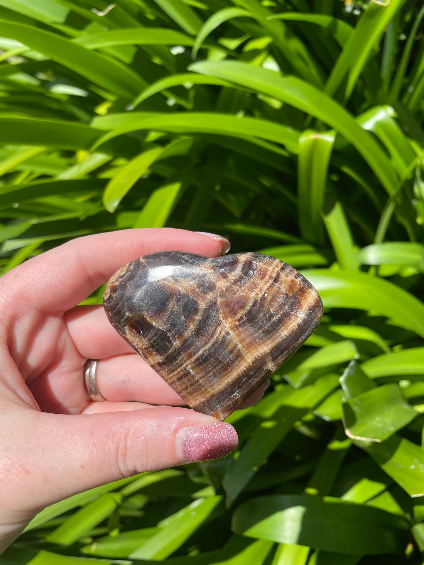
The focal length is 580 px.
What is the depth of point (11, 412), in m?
0.152
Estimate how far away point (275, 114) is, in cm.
26.2
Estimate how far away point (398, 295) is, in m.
0.214
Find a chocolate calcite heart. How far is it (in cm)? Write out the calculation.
Pixel: (212, 321)
Edges: (105, 309), (314, 329)
Size in pixels = √((314 − 105)² + (329 − 309)²) = 210 px
Real size ≈ 6.1 cm
Depth = focal length × real size ÷ size in pixels = 580 × 6.1 ÷ 210 = 16.8 cm
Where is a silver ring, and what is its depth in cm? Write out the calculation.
Pixel: (92, 380)
Edges: (89, 359), (96, 402)
Size in pixels = √((96 − 89)² + (402 − 359)²) = 44 px
Real size ≈ 1.6 cm
Depth = focal length × real size ÷ size in pixels = 580 × 1.6 ÷ 44 = 21.1 cm
